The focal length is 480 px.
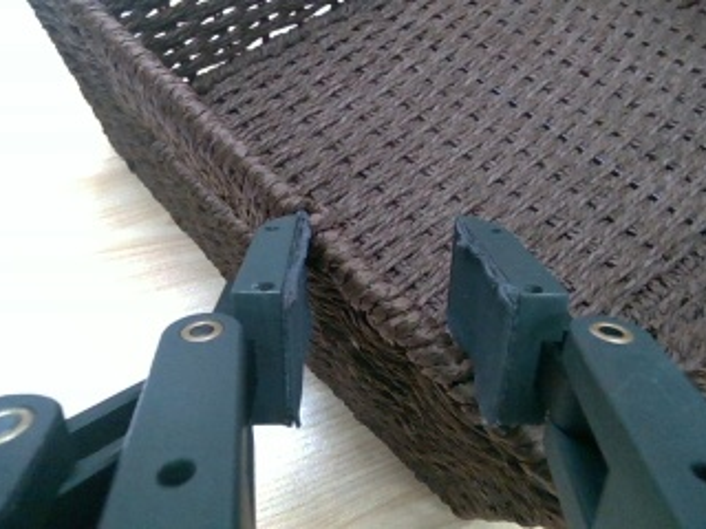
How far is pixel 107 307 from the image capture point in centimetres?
22.1

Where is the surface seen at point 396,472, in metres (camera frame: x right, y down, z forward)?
(0.017, 0.084, 0.192)

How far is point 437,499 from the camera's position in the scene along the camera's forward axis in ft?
0.615

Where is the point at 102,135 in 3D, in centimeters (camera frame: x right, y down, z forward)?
(-14.2, -7.3, 26.9)

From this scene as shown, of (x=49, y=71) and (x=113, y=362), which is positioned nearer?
(x=113, y=362)

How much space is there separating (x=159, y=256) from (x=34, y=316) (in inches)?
2.41

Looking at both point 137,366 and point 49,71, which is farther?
point 49,71

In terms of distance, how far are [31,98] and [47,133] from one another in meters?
0.032

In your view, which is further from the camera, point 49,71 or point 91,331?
point 49,71

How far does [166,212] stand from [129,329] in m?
0.062

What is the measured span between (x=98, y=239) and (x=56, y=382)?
7.1cm

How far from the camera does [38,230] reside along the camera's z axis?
0.785 feet

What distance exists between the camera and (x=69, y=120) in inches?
10.83

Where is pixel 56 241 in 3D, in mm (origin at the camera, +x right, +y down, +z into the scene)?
(-148, -12, 237)

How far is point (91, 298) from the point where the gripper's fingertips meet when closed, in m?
0.173

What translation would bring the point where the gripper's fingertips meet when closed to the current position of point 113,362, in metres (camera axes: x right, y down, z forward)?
(-0.115, 0.041, 0.099)

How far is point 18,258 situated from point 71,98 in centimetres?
11.0

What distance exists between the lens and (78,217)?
24.4 centimetres

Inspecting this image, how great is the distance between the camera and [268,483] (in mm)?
189

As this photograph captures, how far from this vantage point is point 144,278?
228 millimetres

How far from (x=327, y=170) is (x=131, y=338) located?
123mm

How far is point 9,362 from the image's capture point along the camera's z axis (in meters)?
0.209

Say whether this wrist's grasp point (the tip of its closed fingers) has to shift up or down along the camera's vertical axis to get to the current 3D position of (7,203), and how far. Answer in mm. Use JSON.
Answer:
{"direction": "up", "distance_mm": 34}

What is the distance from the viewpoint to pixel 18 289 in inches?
8.83
